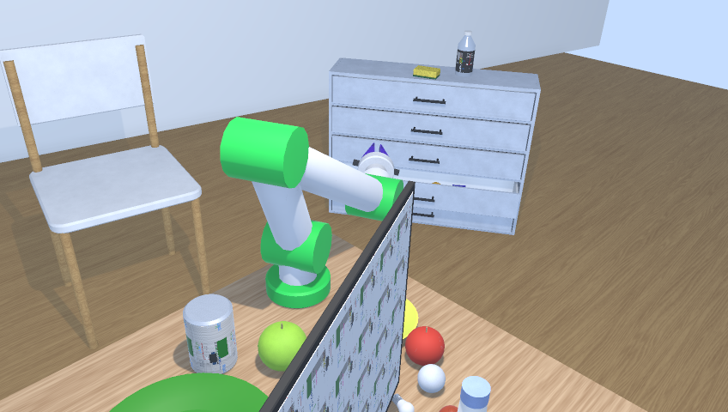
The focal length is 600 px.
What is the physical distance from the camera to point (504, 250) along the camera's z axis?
7.992 ft

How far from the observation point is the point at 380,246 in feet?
1.88

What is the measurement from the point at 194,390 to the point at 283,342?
0.488 feet

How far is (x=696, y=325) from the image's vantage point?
206.1 centimetres

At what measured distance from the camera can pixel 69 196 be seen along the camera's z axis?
1793 millimetres

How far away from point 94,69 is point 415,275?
1317 millimetres

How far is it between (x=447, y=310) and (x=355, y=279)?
61.2cm

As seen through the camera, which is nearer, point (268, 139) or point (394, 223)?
point (394, 223)

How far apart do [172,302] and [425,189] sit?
104.8 centimetres

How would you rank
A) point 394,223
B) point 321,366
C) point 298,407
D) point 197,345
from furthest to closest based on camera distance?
point 197,345 > point 394,223 > point 321,366 > point 298,407

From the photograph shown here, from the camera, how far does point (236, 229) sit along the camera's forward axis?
2514 millimetres

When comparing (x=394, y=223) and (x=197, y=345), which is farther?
(x=197, y=345)

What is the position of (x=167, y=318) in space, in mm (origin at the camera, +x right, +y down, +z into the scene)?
(-345, 199, 1048)

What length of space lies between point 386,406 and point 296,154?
14.64 inches

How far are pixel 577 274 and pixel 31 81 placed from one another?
2.01 meters

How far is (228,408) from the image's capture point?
2.860ft

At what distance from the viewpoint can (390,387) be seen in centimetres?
76.5

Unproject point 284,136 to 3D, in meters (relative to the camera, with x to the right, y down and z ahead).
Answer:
(-0.112, -0.099, 0.840)

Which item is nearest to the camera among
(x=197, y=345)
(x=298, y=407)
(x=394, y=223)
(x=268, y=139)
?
(x=298, y=407)

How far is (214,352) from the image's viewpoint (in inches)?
35.72

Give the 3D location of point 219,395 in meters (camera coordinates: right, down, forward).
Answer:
(-0.215, 0.282, 0.887)

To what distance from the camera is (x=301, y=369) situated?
425 millimetres
